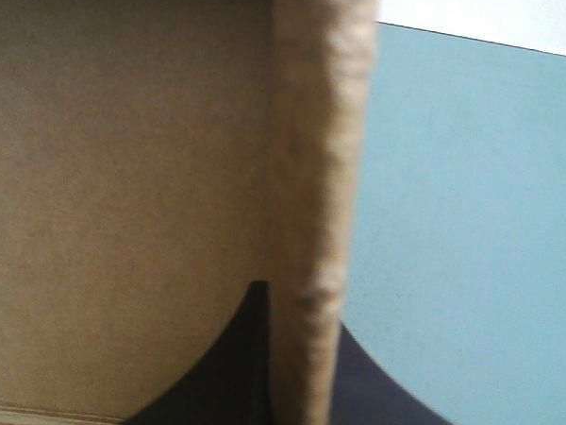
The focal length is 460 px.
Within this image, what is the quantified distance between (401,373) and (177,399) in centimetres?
38.6

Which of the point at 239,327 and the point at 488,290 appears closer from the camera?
the point at 239,327

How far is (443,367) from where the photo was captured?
16.62 inches

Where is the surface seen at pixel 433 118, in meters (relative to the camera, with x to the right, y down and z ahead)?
(0.164, -0.103, 0.509)

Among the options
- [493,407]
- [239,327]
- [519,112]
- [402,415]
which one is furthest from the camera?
[519,112]

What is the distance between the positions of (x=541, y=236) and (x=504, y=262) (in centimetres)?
4.8

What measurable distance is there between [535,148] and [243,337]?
19.73 inches

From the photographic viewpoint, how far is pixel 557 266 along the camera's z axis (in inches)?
17.94

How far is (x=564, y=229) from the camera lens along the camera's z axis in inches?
18.46

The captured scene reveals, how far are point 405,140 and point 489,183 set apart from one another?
0.10m

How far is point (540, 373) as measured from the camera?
0.42 m

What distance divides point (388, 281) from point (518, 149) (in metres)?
0.21

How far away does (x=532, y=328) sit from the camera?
0.44 meters

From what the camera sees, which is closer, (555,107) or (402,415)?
(402,415)

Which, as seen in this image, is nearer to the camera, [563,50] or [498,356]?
[498,356]

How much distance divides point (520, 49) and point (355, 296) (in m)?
0.35

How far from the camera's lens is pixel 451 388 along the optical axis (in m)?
0.42

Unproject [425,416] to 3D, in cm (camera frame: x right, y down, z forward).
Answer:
(2.0, 2.9, 6.8)

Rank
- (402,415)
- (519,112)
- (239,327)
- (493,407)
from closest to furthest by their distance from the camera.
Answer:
1. (402,415)
2. (239,327)
3. (493,407)
4. (519,112)

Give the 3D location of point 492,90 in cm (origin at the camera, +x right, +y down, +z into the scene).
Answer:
(23.5, -13.7, 52.3)

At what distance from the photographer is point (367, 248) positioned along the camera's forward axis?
18.02 inches

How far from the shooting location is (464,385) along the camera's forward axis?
1.370ft

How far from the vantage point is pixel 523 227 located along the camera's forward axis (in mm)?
468
